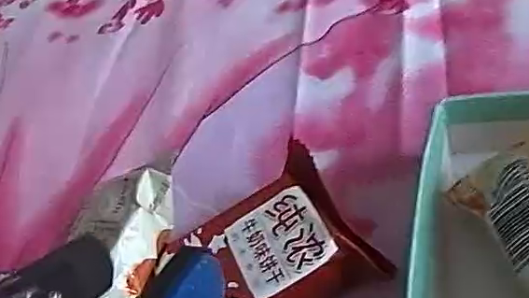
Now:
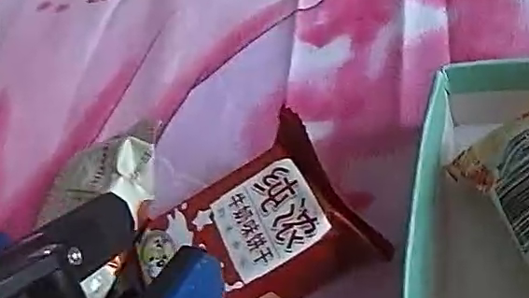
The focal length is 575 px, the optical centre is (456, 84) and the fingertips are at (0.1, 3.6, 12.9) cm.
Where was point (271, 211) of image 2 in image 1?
[282, 235]
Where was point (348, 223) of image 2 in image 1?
[353, 246]
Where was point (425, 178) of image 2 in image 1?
[425, 205]
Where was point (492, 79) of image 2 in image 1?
[486, 112]
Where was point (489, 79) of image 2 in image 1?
[483, 112]
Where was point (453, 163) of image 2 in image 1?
[451, 190]
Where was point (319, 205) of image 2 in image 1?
[327, 230]
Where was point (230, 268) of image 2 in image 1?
[245, 288]
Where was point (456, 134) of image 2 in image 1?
[454, 163]
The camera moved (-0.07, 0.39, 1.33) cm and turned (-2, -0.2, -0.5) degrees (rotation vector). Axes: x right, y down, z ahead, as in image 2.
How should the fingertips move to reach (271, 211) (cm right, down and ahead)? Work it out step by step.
Same point in image 1: (282, 235)
Lens distortion: too large to triangulate
Depth by eye ≈ 16.1 cm
Right of the camera ≈ -5.5 cm
Down from the camera ≈ 3.8 cm
Offset = (right, down, depth) − fingertips = (-5.5, 3.8, 16.1) − (0.1, 3.6, 12.9) = (-5.6, 0.2, 3.2) cm
Between the fingers? no
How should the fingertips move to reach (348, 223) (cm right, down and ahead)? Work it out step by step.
Same point in image 1: (353, 246)
Lens distortion: small
Corrected for the turn = (353, 246) rotated by (2, 0.2, 0.5) degrees = (355, 224)
Disparity in x = 355 − 348 = 7 px, too small to triangulate
Depth by eye ≈ 15.6 cm
Right of the camera = (x − centre x) × depth / focal length = (348 − 456) × 15.6 / 575 = -2.9 cm
Down from the camera = (y − centre y) × depth / focal length = (223 − 84) × 15.6 / 575 = 3.8 cm
Offset = (right, down, depth) − fingertips = (-2.9, 3.8, 15.6) − (0.1, 3.6, 12.9) = (-3.0, 0.2, 2.7) cm
Between the fingers? no
